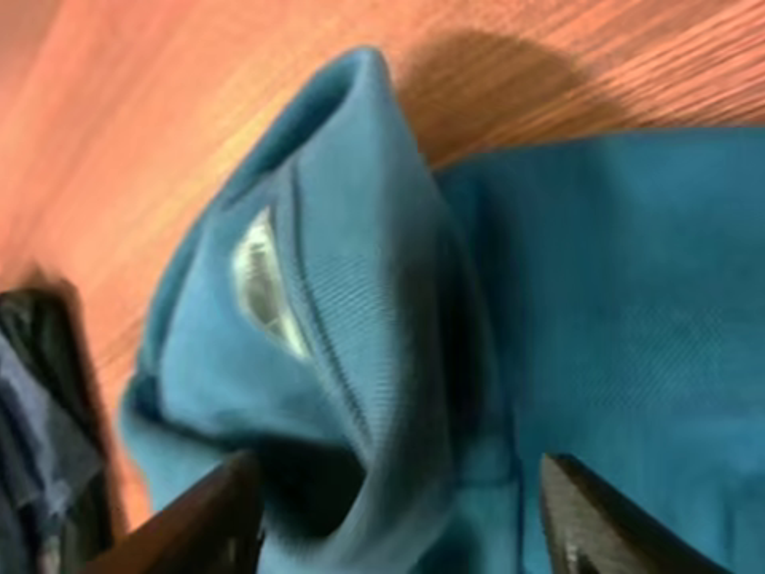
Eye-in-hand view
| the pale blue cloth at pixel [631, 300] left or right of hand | right |
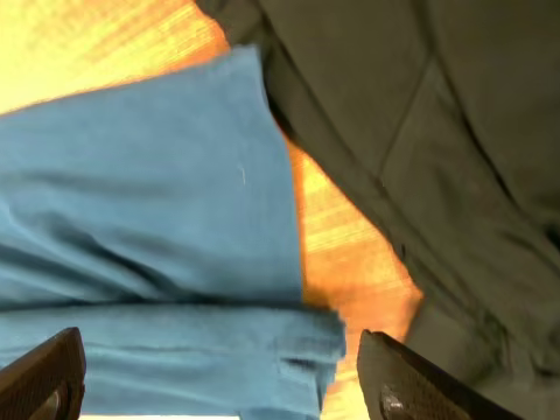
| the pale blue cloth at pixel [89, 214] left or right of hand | left |
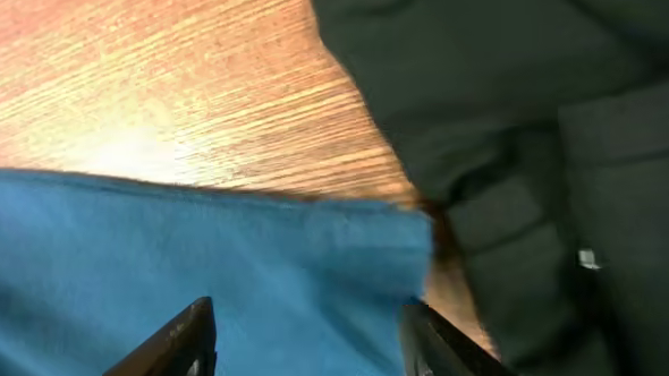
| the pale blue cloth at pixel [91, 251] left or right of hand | left |
